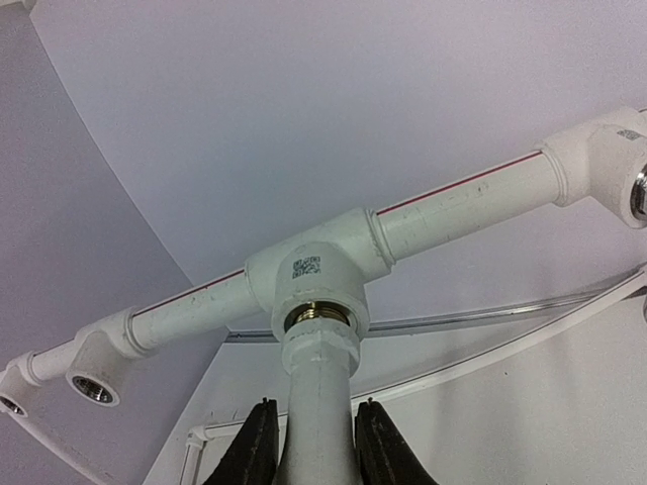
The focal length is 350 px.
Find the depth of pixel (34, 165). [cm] About 51.5 cm
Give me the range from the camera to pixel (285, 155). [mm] About 525 mm
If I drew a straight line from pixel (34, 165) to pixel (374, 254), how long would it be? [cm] About 70.2 cm
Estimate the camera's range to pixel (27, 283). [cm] About 47.9 cm
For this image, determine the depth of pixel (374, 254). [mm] About 141 mm
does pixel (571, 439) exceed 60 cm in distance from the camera Nope
